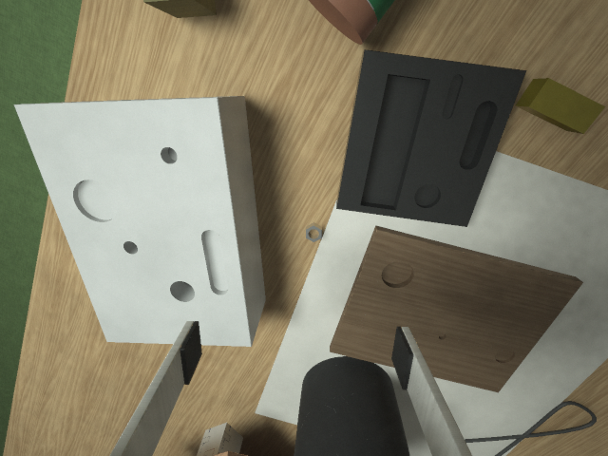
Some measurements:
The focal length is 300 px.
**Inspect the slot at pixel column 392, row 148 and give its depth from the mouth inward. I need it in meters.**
0.012 metres

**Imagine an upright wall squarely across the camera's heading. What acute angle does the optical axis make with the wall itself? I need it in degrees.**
25 deg

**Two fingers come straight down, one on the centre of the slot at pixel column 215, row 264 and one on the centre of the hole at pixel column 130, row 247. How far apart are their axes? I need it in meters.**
0.071 metres

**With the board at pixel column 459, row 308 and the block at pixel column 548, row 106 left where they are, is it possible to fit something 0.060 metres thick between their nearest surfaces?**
yes

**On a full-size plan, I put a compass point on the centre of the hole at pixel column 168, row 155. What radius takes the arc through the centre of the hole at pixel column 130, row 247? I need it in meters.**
0.090 metres

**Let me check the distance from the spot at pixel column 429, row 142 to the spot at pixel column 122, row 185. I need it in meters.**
0.246 metres

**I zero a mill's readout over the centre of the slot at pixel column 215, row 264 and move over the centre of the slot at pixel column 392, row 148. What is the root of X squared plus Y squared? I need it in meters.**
0.169 metres

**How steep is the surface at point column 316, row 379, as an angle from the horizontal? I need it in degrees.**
88 deg

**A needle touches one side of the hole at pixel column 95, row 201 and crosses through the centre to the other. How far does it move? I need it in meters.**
0.035 metres

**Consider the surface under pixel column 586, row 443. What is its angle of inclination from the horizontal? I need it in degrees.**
0 deg

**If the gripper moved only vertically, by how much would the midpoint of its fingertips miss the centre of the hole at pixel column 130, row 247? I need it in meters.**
0.147 metres

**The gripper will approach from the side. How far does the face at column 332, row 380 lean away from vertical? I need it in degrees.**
2 deg

